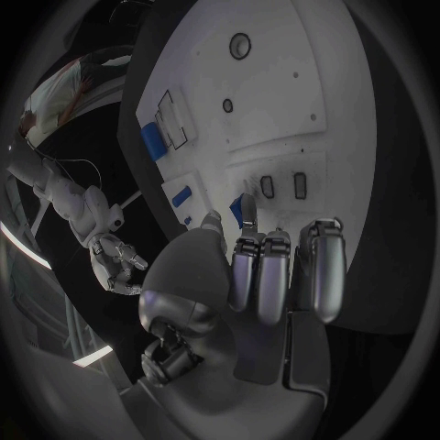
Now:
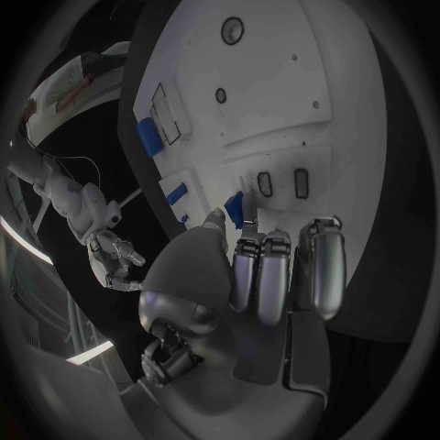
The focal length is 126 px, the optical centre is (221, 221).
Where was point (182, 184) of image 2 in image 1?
[187, 187]
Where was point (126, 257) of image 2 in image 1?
[129, 260]
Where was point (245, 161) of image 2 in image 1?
[249, 166]
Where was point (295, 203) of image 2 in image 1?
[294, 203]
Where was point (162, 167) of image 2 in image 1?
[165, 170]
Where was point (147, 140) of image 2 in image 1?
[151, 144]
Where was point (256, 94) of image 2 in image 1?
[260, 106]
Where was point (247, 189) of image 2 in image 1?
[250, 191]
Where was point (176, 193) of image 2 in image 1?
[181, 196]
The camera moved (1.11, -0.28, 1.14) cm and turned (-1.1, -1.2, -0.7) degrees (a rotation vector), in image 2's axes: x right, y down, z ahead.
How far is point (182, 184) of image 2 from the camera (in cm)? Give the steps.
In image 1: (187, 187)
Lens distortion: too large to triangulate
Depth by eye: about 22.4 cm
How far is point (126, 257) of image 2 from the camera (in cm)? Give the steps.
In image 1: (129, 260)
Lens distortion: too large to triangulate
Depth by eye: about 27.7 cm
